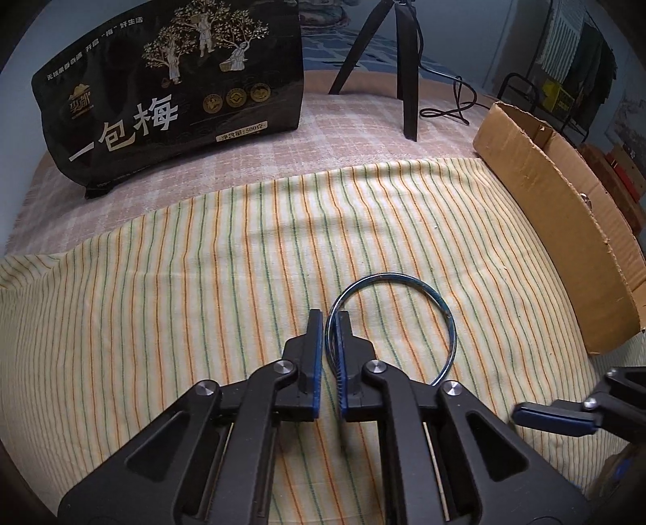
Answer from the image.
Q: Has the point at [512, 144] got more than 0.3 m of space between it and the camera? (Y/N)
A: N
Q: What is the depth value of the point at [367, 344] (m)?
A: 0.096 m
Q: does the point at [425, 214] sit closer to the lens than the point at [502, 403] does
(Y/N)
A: N
